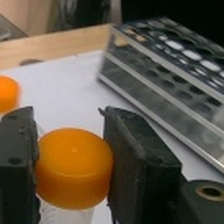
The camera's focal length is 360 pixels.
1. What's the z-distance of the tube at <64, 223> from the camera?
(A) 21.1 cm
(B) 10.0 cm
B
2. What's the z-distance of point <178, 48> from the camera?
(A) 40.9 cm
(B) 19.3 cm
A
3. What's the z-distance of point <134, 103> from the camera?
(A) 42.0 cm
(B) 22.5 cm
A
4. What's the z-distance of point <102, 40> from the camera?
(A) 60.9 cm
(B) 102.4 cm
A
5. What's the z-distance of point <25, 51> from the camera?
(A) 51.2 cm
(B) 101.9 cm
A
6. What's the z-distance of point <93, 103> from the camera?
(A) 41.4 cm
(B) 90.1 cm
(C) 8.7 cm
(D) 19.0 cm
A
